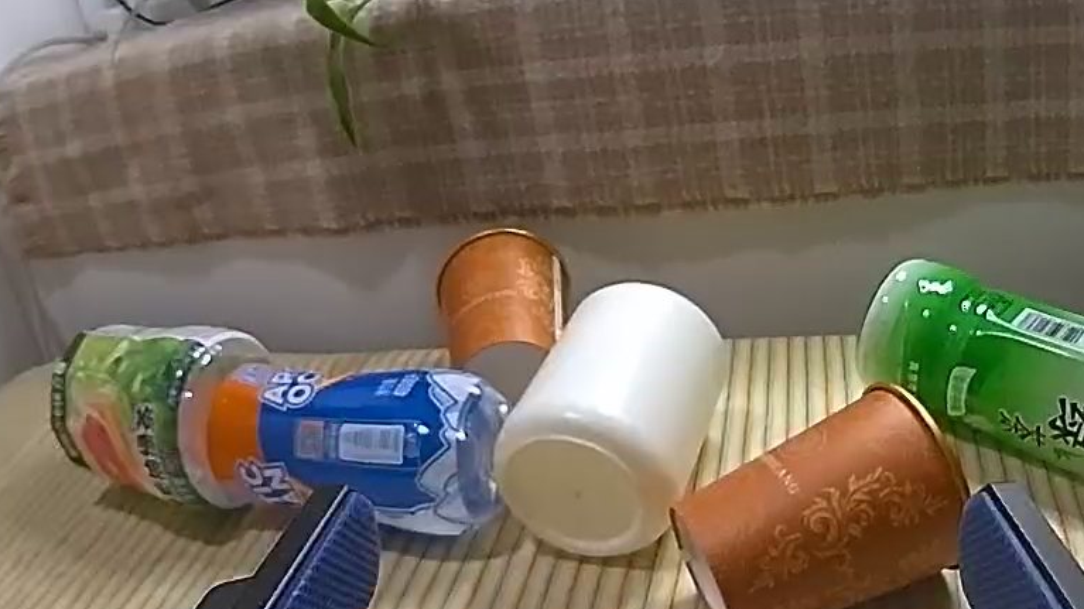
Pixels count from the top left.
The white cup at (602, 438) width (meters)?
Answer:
It measures about 0.067 meters.
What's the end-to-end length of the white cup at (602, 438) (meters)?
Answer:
It comes to about 0.114 meters.
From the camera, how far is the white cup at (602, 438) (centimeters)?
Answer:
About 29.6 centimeters.
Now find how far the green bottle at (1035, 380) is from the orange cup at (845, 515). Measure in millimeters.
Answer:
approx 115 millimeters
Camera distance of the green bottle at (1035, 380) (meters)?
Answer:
That's 0.323 meters.
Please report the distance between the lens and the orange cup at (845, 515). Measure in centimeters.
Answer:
26.0 centimeters or so.
